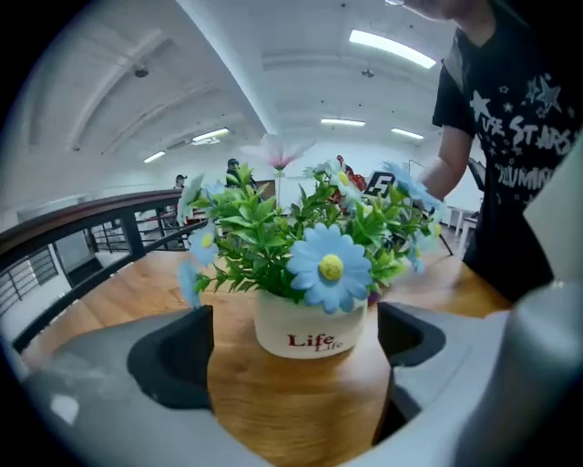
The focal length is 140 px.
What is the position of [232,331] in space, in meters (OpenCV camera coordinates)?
(-0.077, 0.118, 0.143)

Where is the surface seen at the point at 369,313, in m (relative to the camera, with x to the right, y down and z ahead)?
(0.104, 0.107, 0.164)

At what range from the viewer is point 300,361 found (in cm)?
11.2

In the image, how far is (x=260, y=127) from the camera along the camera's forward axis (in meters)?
1.965

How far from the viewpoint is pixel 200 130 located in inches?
118.33

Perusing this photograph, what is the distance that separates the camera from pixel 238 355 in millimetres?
115

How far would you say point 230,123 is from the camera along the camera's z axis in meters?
3.028

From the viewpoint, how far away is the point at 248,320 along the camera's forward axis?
16.2 centimetres

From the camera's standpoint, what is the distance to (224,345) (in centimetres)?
12.4

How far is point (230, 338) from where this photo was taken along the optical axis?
0.133 meters

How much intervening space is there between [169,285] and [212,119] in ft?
14.971

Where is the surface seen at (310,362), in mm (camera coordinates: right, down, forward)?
(16, 128, 111)

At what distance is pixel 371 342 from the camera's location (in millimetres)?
123
